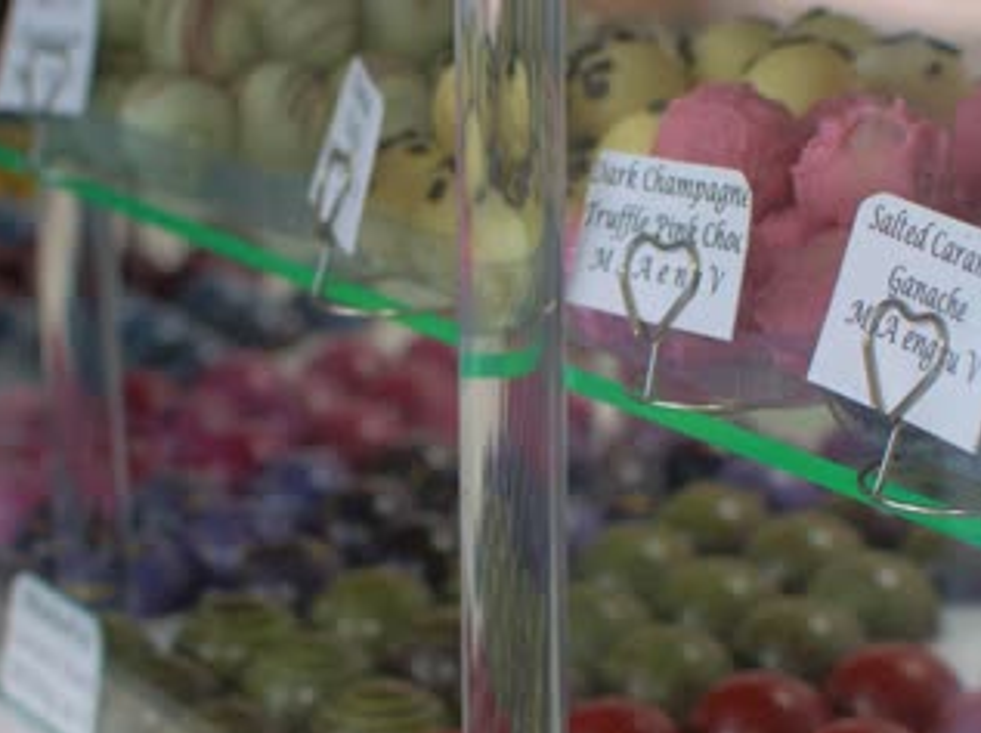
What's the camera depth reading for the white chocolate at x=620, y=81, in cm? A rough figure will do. 86 centimeters.
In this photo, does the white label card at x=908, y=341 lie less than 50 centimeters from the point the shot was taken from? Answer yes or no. No.
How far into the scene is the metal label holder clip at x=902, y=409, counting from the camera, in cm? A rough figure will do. 64 centimeters.
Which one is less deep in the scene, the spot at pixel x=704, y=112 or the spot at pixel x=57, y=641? The spot at pixel x=704, y=112.
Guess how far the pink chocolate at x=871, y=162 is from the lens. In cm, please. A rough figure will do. 69 centimeters.
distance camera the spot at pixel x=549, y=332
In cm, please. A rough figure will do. 71 centimeters.
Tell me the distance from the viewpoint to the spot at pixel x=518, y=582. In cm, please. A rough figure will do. 72 centimeters.
